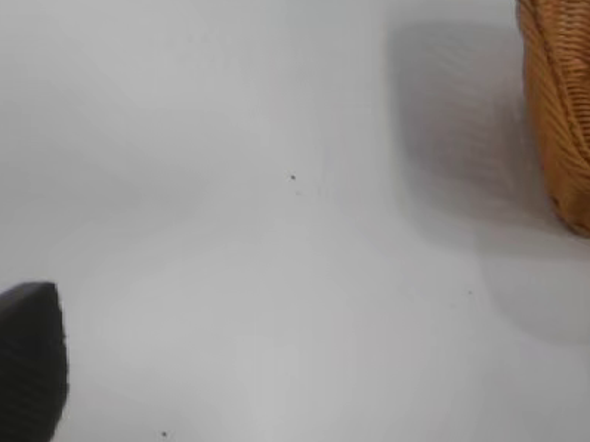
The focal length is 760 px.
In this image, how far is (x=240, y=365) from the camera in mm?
397

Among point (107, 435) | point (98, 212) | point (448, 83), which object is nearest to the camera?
point (107, 435)

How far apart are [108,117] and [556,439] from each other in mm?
321

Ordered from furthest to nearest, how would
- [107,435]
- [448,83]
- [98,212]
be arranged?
[448,83] > [98,212] > [107,435]

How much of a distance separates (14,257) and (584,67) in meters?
0.39

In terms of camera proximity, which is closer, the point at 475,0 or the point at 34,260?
the point at 34,260

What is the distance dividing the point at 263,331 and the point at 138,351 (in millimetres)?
64

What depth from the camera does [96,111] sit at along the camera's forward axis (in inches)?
19.28

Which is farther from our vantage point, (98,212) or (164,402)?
(98,212)

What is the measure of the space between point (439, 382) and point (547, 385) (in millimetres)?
58

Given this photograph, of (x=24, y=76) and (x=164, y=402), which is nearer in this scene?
(x=164, y=402)

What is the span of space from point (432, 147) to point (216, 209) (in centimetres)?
14.7

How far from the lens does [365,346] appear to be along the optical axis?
407mm

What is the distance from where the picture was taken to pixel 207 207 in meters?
0.45

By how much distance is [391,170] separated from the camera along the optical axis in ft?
1.57

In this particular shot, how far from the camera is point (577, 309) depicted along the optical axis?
42.9cm

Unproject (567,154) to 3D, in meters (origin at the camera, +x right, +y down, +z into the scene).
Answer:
(0.141, -0.034, 0.389)

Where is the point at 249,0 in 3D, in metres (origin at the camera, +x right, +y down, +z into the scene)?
(-0.034, -0.164, 0.564)

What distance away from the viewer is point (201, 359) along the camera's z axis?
397 mm

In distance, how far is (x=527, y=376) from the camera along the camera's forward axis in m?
0.40

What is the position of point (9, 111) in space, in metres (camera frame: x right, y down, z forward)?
(-0.177, -0.069, 0.485)

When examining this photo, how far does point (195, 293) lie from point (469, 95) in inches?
9.41

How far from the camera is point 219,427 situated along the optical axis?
0.38 metres
